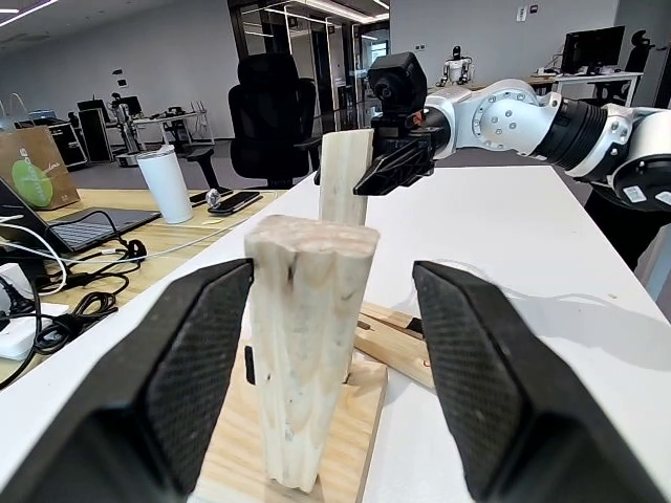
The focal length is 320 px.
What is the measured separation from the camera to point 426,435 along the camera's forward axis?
0.267 m

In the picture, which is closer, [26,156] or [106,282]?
[106,282]

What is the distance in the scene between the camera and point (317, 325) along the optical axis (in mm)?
129

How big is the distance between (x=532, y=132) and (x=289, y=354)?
0.293 metres

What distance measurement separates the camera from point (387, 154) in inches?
9.64

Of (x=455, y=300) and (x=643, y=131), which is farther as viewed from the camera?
(x=643, y=131)

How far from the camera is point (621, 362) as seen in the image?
1.016 ft

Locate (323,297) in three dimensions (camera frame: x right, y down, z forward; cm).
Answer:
(-0.4, 1.4, 12.1)

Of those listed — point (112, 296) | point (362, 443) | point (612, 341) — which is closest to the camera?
point (362, 443)

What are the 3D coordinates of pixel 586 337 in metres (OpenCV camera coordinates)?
(0.270, 0.083, 0.340)

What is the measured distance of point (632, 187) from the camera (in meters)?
0.255

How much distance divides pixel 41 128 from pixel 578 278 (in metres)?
1.517

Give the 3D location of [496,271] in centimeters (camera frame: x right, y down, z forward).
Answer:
(23.9, 1.7, 46.6)

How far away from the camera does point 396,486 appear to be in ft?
0.771

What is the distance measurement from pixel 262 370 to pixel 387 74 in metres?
0.239

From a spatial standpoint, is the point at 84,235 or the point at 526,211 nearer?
the point at 526,211

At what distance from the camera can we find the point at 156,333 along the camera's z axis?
0.061m

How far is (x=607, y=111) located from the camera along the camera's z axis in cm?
26.5

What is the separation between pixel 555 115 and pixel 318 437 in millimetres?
317

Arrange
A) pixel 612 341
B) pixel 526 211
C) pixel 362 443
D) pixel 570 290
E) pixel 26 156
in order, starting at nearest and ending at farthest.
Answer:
pixel 362 443 → pixel 612 341 → pixel 570 290 → pixel 526 211 → pixel 26 156

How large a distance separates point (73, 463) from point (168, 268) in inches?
24.50

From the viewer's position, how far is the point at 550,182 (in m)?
0.784

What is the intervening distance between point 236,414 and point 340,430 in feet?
0.299
